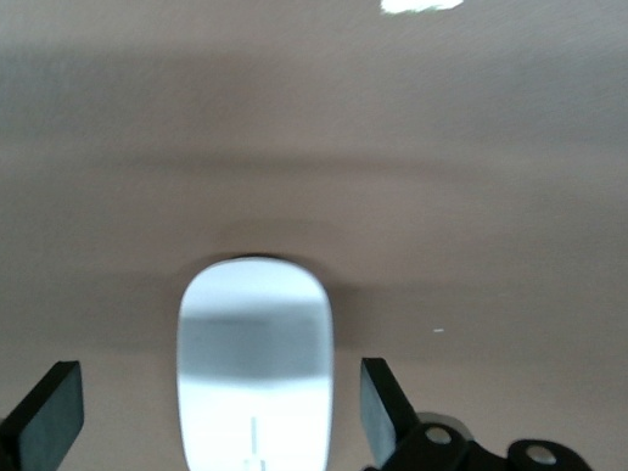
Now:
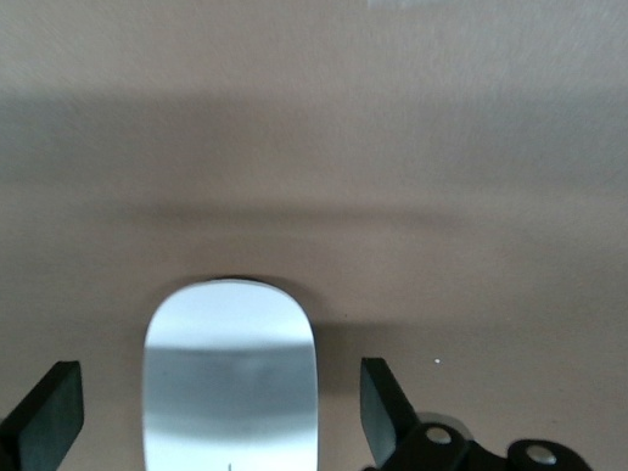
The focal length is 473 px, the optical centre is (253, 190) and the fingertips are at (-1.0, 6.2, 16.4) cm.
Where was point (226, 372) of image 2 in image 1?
[252, 337]
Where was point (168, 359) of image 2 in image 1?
[200, 327]
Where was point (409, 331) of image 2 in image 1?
[413, 300]
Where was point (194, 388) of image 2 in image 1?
[223, 352]
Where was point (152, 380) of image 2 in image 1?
[186, 345]
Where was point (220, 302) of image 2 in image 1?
[246, 276]
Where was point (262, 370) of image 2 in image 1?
[283, 335]
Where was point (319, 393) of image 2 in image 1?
[332, 354]
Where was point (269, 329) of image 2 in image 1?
[289, 297]
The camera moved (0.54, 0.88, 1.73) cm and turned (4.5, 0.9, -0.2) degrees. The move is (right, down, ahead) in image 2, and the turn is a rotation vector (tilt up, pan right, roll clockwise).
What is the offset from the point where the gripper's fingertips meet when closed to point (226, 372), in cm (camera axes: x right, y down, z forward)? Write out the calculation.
Match in image 1: (252, 337)
Lens distortion: small
With the camera's turn undone = (252, 337) rotated by (-4.5, -0.9, 0.2) degrees = (244, 379)
Disparity in x = 244 - 226 = 18 px
Pixels from centre = 244 - 253 = -9 px
Depth = (focal length * move right - pixels from centre * move ahead) / disparity = (473 * 0.54 - (-9) * 1.73) / 18 = (255.42 - (-15.57)) / 18 = 270.99 / 18 = 15.1 cm
Right of the camera = (x - centre x) * depth / focal length = (226 - 253) * 15.1 / 473 = -0.9 cm
Down from the camera = (y - centre y) * depth / focal length = (372 - 190) * 15.1 / 473 = 5.8 cm
Offset = (right, down, depth) - fingertips = (-0.9, 5.8, 15.1) - (-1.0, 6.2, 16.4) = (0.1, -0.4, -1.3) cm
Between the fingers? yes
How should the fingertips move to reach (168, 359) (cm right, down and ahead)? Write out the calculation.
Match in image 1: (200, 327)
Lens distortion: small
With the camera's turn undone = (200, 327) rotated by (-4.5, -0.9, 0.2) degrees = (190, 368)
Disparity in x = 190 - 168 = 22 px
Pixels from centre = 190 - 253 = -63 px
Depth = (focal length * move right - pixels from centre * move ahead) / disparity = (473 * 0.54 - (-63) * 1.73) / 22 = (255.42 - (-108.99)) / 22 = 364.41 / 22 = 16.6 cm
Right of the camera = (x - centre x) * depth / focal length = (168 - 253) * 16.6 / 473 = -3.0 cm
Down from the camera = (y - centre y) * depth / focal length = (359 - 190) * 16.6 / 473 = 5.9 cm
Offset = (right, down, depth) - fingertips = (-3.0, 5.9, 16.6) - (-1.0, 6.2, 16.4) = (-2.0, -0.3, 0.2) cm
Between the fingers? yes
